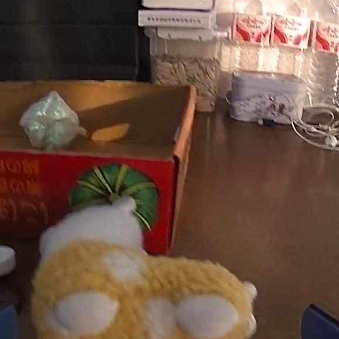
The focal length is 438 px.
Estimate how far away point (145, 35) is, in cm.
62.4
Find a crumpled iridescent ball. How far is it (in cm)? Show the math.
Location: (49, 121)
Endpoints: (28, 138), (73, 110)
Span in pixels = sqrt((73 - 28)^2 + (138 - 110)^2) = 53 px
Actual span: about 5.5 cm
Depth = focal length * actual span / span in pixels = 438 * 5.5 / 53 = 45.5 cm
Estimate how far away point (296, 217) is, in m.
0.355
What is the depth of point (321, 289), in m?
0.269
